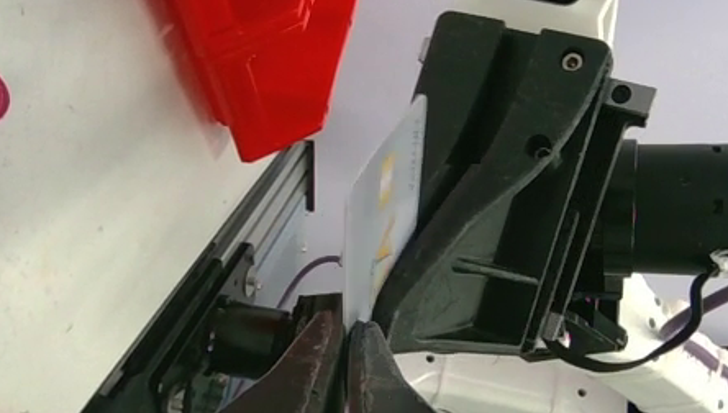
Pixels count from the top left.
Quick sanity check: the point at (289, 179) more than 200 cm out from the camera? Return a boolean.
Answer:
false
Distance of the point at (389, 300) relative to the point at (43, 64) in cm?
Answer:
Close to 23.8 cm.
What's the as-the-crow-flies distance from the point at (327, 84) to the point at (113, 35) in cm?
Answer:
roughly 20.9 cm
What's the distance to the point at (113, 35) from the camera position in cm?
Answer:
Looks like 39.2 cm.
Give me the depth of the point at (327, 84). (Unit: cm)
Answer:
About 57.2 cm from the camera.
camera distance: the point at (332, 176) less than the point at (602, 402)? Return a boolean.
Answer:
false
